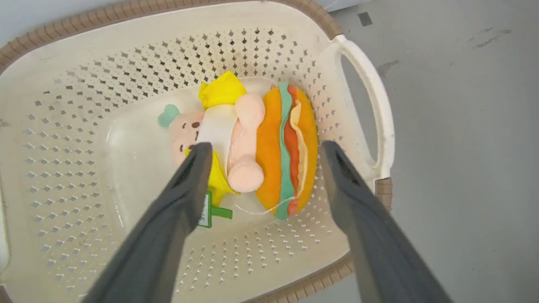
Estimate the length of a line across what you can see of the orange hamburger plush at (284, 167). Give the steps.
True size ≈ 14.1 cm
Edge pixels: (282, 218), (290, 84)
Apparent size = √((290 − 282)² + (218 − 84)²) = 134 px
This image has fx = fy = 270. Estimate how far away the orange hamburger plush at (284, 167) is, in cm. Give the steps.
Depth = focal length × true size ÷ apparent size = 270 × 14.1 ÷ 134 = 28.4 cm
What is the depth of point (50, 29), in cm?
20.5
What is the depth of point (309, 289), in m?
0.185
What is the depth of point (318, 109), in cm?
28.0
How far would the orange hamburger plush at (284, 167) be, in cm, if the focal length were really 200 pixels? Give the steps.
Depth = focal length × true size ÷ apparent size = 200 × 14.1 ÷ 134 = 21.0 cm
